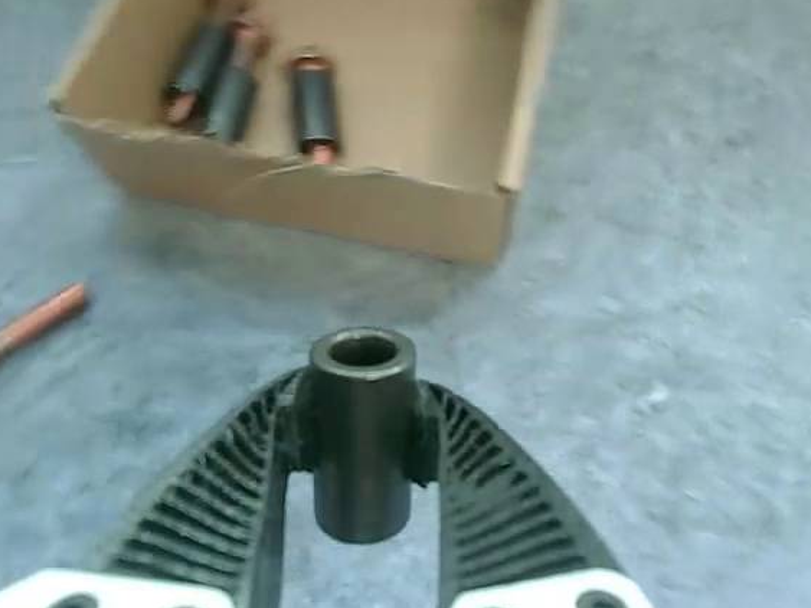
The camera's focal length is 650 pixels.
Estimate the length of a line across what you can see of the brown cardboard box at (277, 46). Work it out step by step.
Actual size: about 15.6 cm
Opposite edges: (98, 12), (536, 96)
Apparent size = sqrt((536 - 98)^2 + (96 - 12)^2) = 446 px
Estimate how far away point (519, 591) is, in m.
0.07
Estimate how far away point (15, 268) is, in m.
0.25
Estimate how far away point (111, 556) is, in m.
0.08
